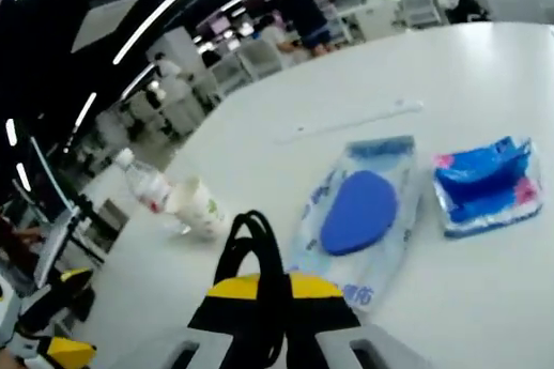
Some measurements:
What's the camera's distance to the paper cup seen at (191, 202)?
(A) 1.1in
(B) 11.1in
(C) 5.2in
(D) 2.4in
B
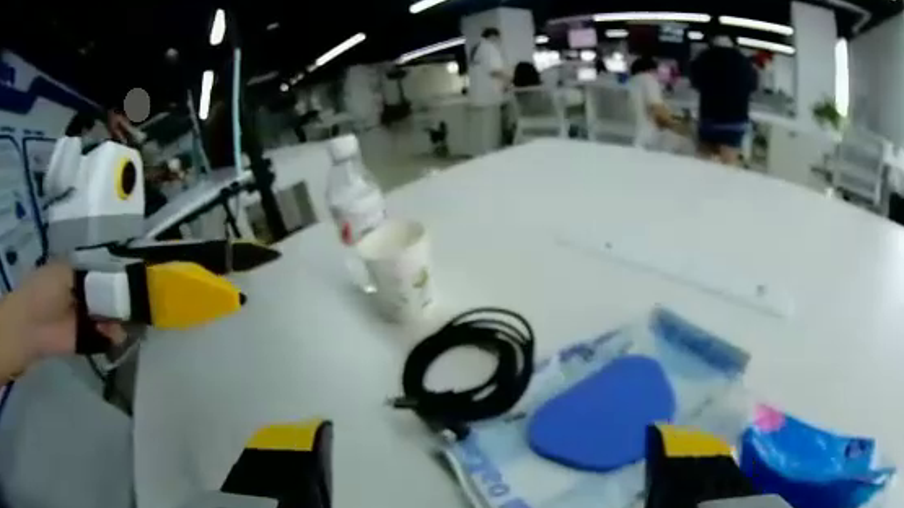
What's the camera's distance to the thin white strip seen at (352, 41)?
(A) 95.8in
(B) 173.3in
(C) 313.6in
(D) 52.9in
B
